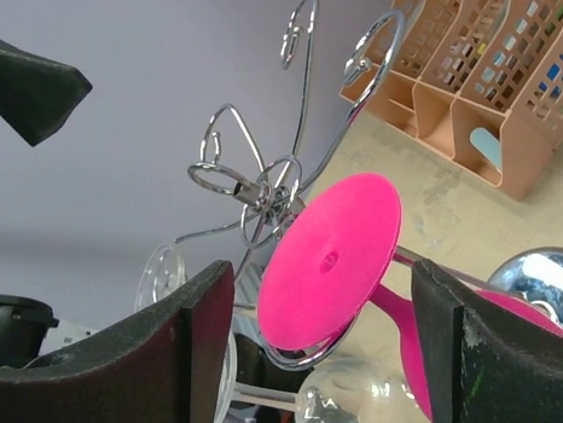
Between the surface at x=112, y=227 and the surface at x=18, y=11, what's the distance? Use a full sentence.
The surface at x=112, y=227 and the surface at x=18, y=11 are 14.0 in apart.

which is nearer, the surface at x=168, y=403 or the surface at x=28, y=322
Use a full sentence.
Between the surface at x=168, y=403 and the surface at x=28, y=322, the lens is nearest to the surface at x=168, y=403.

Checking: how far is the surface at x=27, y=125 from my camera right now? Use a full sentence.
The z-distance from the camera to the surface at x=27, y=125 is 10.9 in.

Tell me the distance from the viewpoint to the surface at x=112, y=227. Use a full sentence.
In camera coordinates, the surface at x=112, y=227 has a depth of 33.7 in.

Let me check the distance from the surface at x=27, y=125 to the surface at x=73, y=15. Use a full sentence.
The straight-line distance between the surface at x=27, y=125 and the surface at x=73, y=15 is 19.8 in.

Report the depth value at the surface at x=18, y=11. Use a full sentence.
The surface at x=18, y=11 is at a depth of 26.8 in.

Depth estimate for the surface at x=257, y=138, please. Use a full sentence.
The estimated depth of the surface at x=257, y=138 from the camera is 33.6 in.

